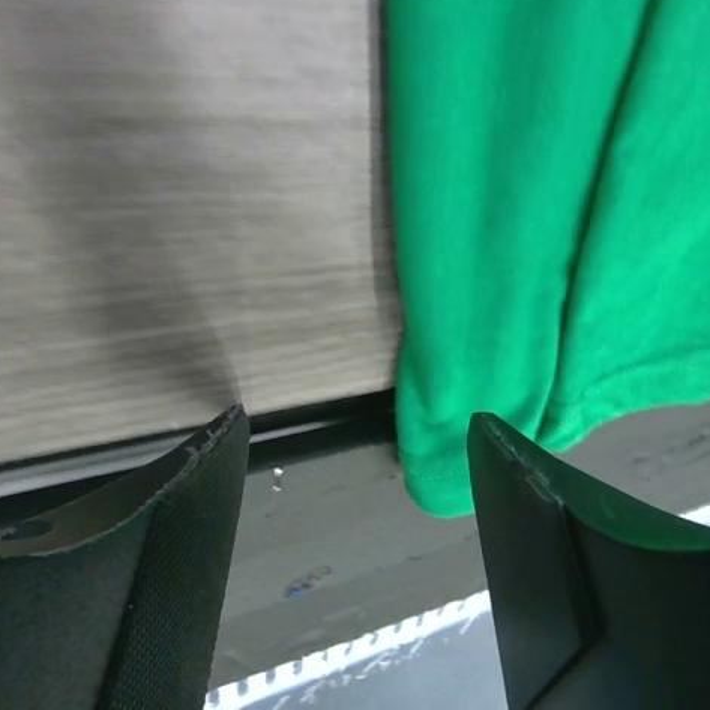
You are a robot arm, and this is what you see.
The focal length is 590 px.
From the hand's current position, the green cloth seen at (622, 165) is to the right.
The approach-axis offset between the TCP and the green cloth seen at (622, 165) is 5.1 cm.
